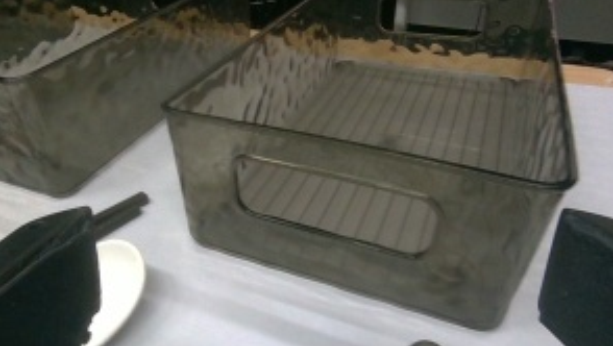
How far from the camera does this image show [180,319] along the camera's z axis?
0.190m

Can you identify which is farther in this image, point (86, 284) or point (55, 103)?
point (55, 103)

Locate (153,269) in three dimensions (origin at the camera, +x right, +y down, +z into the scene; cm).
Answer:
(-7.5, 4.7, 21.4)

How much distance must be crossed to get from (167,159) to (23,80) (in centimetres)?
9.8

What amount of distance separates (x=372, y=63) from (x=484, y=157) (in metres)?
0.160

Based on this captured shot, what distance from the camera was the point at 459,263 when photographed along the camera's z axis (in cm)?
17.2

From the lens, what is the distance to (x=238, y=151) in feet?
0.595

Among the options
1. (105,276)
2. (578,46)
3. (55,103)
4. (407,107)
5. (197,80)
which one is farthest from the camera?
(578,46)

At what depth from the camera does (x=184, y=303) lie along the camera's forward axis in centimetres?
19.8

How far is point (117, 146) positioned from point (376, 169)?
200mm

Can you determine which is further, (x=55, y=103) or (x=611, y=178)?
(x=611, y=178)

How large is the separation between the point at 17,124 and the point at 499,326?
0.253 meters

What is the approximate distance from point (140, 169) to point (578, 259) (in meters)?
0.256

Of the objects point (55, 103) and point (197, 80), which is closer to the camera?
point (197, 80)

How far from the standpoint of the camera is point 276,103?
11.99 inches

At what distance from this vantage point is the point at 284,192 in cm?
26.1

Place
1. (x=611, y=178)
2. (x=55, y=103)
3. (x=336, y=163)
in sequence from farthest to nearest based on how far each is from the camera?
(x=611, y=178), (x=55, y=103), (x=336, y=163)

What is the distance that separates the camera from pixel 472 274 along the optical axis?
173 mm

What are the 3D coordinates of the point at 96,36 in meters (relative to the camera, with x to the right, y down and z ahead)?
(-0.209, -0.136, 0.443)

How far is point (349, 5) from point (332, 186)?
20.0 centimetres

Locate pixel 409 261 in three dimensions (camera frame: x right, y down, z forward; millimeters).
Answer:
(40, 35, 181)

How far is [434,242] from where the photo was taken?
17.1 cm

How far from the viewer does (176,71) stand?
13.33 inches
